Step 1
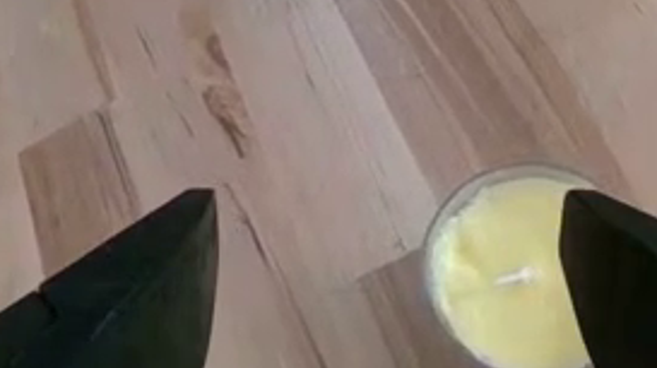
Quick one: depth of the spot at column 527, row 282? 0.191 m.
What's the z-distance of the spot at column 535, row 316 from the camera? 0.189 m.
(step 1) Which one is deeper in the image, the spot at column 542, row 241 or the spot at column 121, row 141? The spot at column 121, row 141.
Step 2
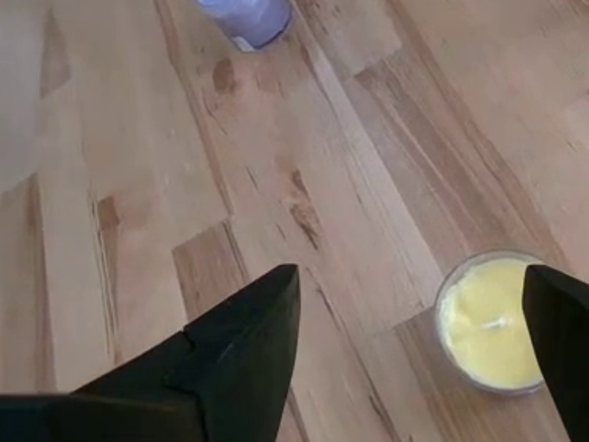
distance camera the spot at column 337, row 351 0.242 m.
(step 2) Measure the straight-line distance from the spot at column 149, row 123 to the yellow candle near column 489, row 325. 0.269 m.
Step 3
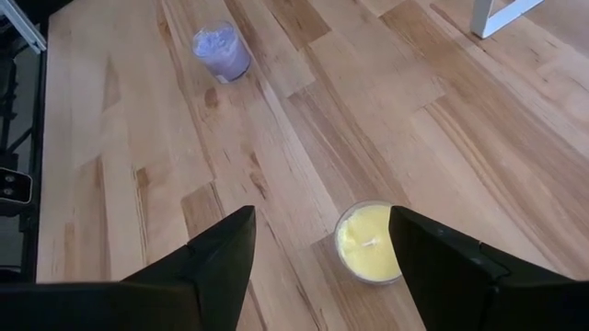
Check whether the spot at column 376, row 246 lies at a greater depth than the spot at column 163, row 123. No.
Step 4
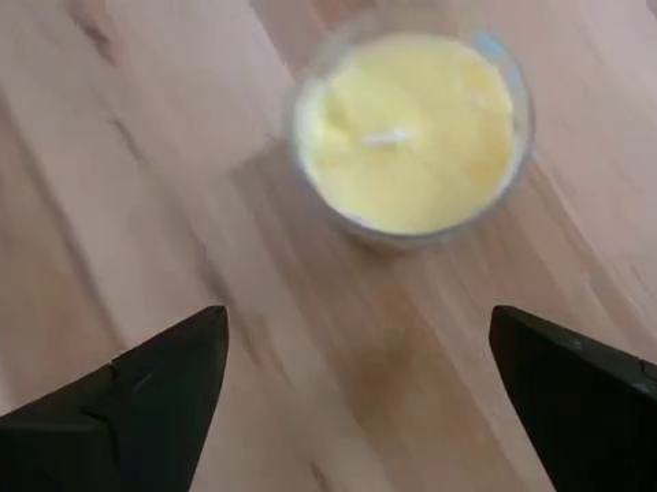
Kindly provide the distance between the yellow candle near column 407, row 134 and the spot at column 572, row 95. 0.065 m.
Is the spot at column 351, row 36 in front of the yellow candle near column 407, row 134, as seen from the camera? No.
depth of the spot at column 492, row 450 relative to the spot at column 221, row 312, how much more 0.022 m.
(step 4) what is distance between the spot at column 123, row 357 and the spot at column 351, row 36 0.116 m.
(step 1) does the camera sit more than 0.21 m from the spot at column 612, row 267 No.
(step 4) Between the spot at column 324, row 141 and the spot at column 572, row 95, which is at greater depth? The spot at column 572, row 95.
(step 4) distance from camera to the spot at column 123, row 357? 0.076 m.
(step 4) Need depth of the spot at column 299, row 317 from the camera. 0.134 m.
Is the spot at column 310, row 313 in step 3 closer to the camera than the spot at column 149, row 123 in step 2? Yes.
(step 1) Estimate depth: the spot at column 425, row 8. 0.260 m.
